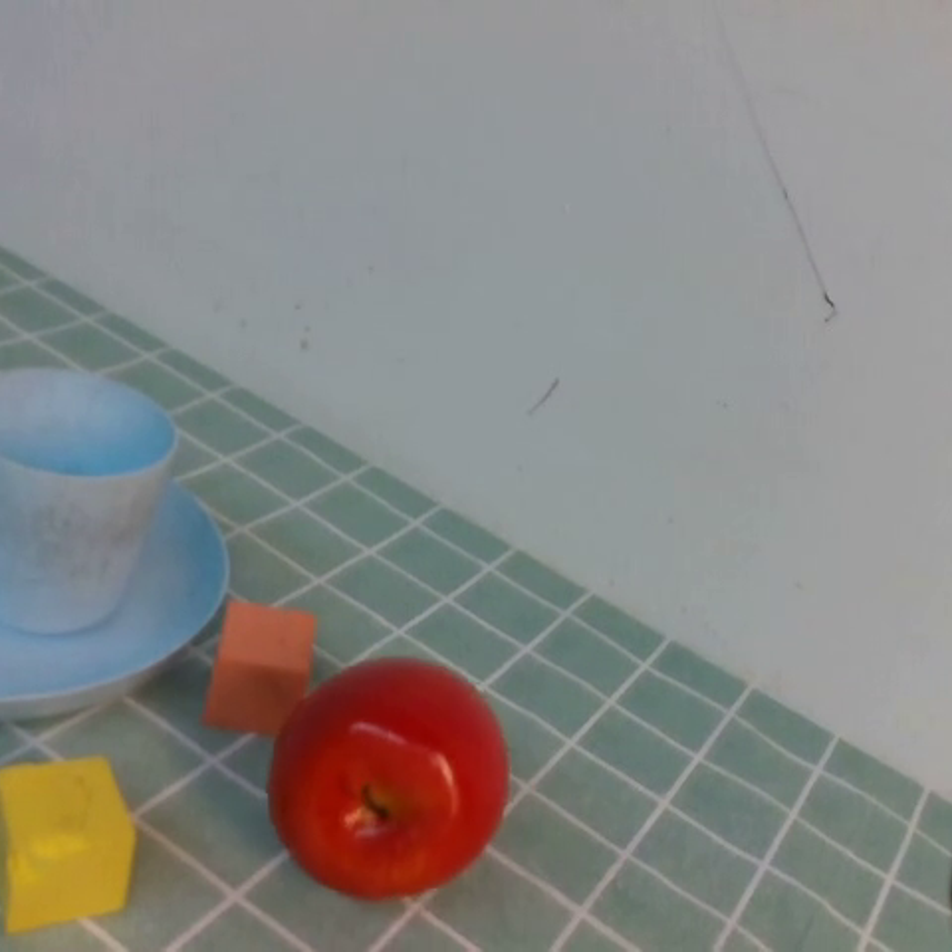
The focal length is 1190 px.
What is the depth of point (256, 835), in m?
0.410
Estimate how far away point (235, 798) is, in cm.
41.9
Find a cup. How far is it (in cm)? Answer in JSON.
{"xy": [66, 451], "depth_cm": 46.0}
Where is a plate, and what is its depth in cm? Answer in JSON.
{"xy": [4, 673], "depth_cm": 43.4}
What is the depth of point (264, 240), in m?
0.605
